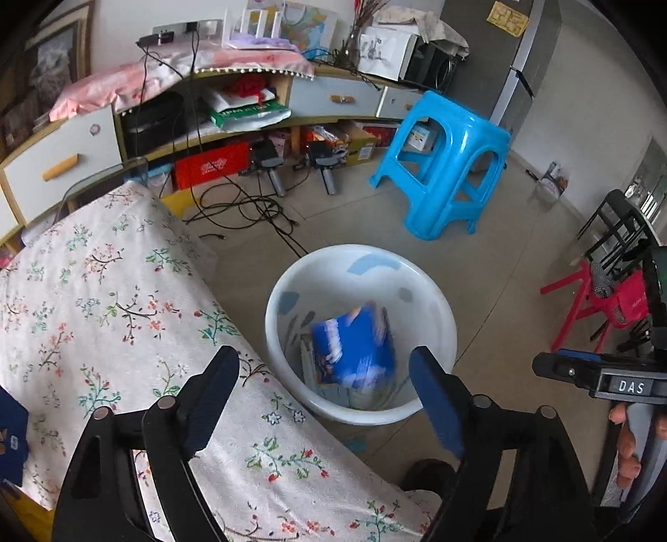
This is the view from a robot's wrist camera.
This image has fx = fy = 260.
> What's the straight distance from the white bin at (442, 300) over to the blue stool at (442, 166)?
A. 25.7 cm B. 57.1 cm C. 38.3 cm
B. 57.1 cm
> Camera distance of the white bin at (442, 300)?
A. 26.6 cm B. 37.5 cm
A. 26.6 cm
> Quick one: depth of the blue stool at (442, 166)?
A. 65.2 cm B. 33.8 cm
A. 65.2 cm
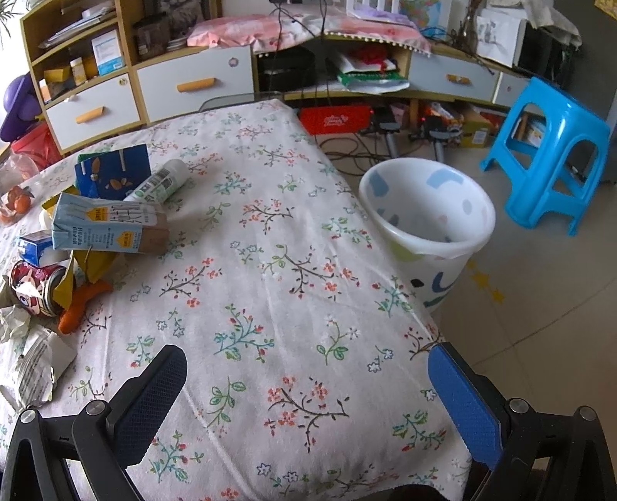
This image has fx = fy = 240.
> What's the straight distance from the carton at (108, 227) over to the white bin at (428, 227)?
A. 44.8 cm B. 23.7 cm
A. 44.8 cm
> Camera distance of the carton at (108, 227)?
A. 19.1 cm B. 13.2 cm
A. 19.1 cm
> Quick one: depth of the white bin at (428, 227)?
A. 169.6 cm B. 41.7 cm C. 84.1 cm
B. 41.7 cm
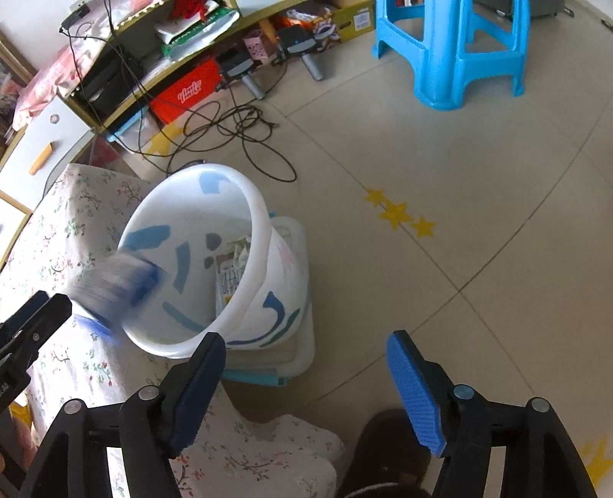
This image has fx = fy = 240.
> What's the straight distance from the surface at (456, 140) over to the bin at (260, 230)?
A. 82.1 cm B. 53.0 cm C. 34.2 cm D. 127.3 cm
B. 53.0 cm
> Camera distance of the surface at (455, 272)?
A. 65.3 cm B. 41.1 cm
B. 41.1 cm
> Quick one: depth of the surface at (136, 101)?
A. 56.5 cm B. 28.5 cm
A. 56.5 cm
